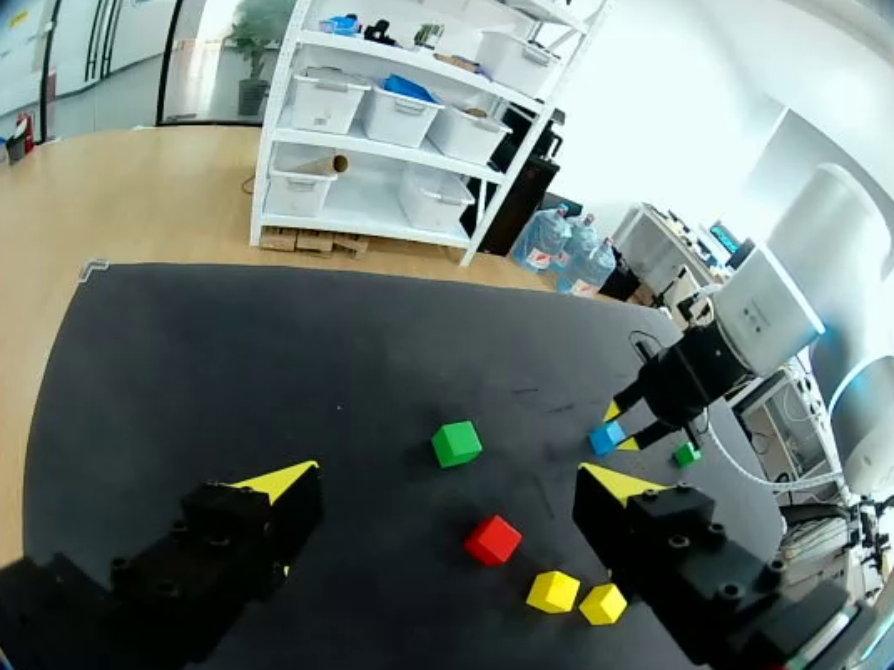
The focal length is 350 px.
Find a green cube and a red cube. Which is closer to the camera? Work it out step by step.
Green cube: pixel (455, 441), depth: about 29.4 cm
Red cube: pixel (492, 542), depth: about 24.2 cm
Comparison: 24.2 < 29.4
Closer: red cube
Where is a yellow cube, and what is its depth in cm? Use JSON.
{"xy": [555, 590], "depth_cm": 22.6}
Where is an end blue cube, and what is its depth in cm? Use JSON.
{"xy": [604, 440], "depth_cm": 38.0}
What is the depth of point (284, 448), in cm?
25.5
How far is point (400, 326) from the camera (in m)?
0.398
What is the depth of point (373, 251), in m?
1.707
